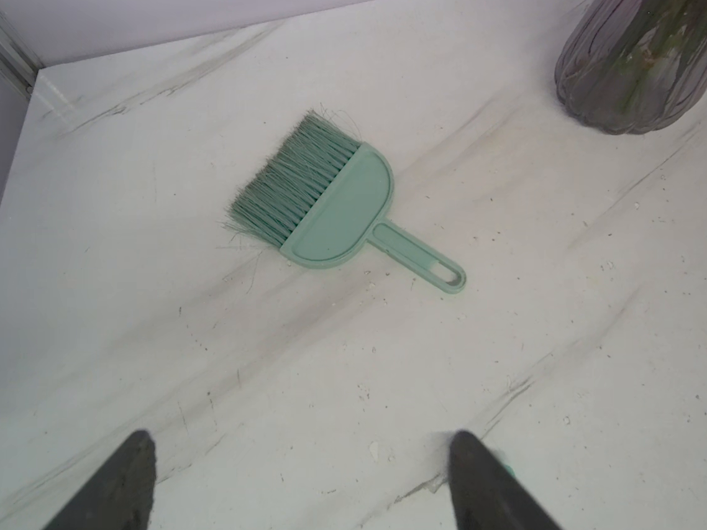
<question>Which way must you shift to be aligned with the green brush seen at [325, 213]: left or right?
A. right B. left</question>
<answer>A</answer>
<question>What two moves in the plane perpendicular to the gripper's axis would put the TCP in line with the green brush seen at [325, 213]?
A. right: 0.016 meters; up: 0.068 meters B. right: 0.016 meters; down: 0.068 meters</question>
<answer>B</answer>
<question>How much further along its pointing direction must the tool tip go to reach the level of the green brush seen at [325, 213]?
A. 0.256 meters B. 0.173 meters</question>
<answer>A</answer>
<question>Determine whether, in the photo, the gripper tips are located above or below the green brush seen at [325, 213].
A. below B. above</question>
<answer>A</answer>
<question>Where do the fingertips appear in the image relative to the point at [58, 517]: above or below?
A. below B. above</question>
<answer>B</answer>
